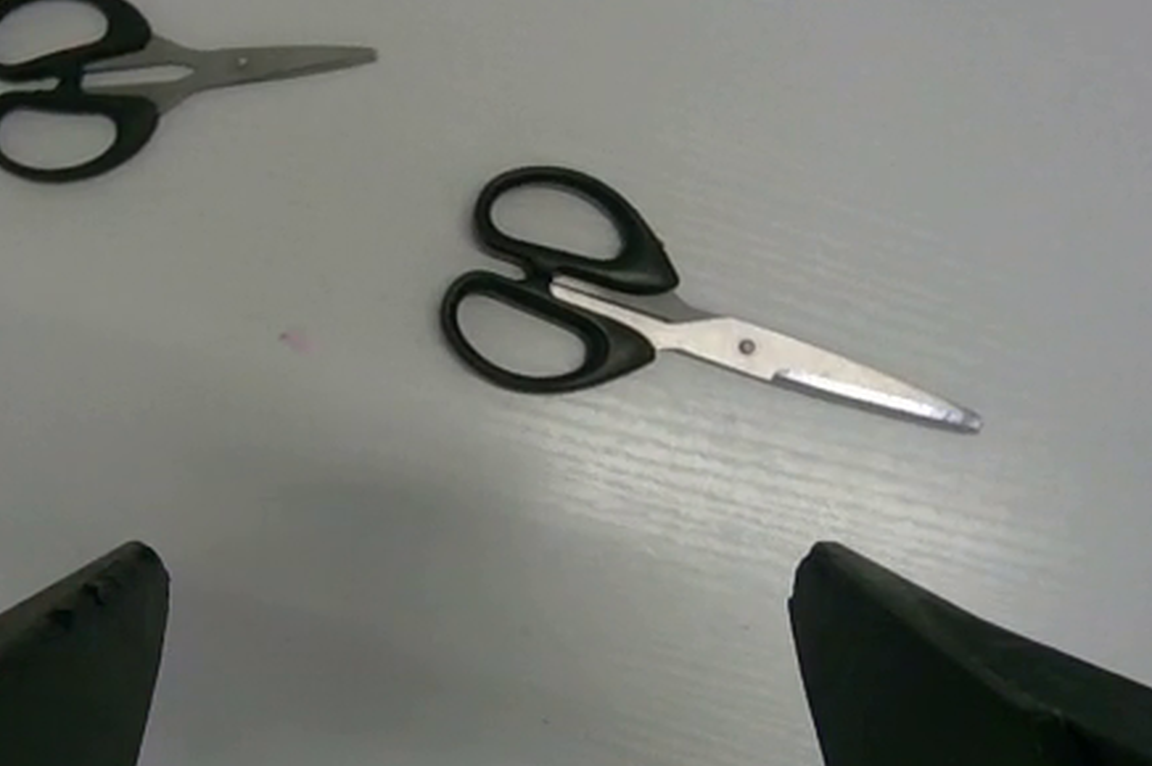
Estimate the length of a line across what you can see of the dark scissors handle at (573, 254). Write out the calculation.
Actual size ≈ 6.4 cm
Edge pixels: (525, 392), (600, 181)
Size in the image = √((600 - 525)² + (392 - 181)²) = 224 px
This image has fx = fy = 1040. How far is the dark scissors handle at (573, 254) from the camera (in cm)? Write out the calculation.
Distance from the camera = focal length × actual size / size in the image = 1040 × 6.4 / 224 = 29.7 cm
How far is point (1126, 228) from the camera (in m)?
0.299
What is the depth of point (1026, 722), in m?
0.084
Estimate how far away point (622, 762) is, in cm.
29.1
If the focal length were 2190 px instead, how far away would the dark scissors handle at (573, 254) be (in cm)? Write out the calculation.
Distance from the camera = focal length × actual size / size in the image = 2190 × 6.4 / 224 = 62.6 cm
